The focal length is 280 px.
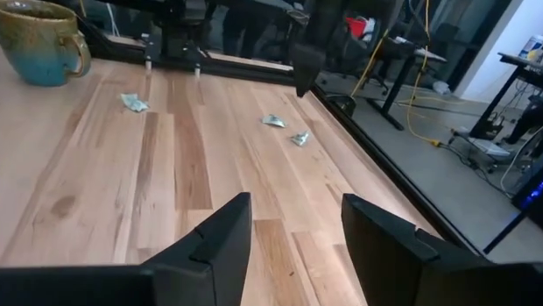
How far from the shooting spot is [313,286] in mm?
284

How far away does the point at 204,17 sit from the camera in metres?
0.626

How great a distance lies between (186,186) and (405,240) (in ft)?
1.057

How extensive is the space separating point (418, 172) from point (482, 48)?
10.844ft

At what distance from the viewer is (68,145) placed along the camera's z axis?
365 mm

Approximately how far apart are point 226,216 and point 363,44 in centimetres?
45.0

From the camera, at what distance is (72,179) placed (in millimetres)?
321

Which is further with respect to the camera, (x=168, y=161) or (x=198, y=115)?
(x=198, y=115)

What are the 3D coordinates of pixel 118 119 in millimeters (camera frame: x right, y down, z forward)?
(-237, -52, 441)

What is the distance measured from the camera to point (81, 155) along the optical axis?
355 millimetres

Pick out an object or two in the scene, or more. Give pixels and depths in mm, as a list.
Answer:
- mug (43, 40): 413 mm

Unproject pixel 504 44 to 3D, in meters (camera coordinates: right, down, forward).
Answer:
(3.449, -1.606, 4.139)

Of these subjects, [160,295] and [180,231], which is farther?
[180,231]

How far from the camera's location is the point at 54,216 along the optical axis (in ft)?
0.908

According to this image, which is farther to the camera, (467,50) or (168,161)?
(467,50)

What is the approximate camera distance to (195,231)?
0.074 m

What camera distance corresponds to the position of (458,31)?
4.398 meters

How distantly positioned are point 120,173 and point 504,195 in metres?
3.083
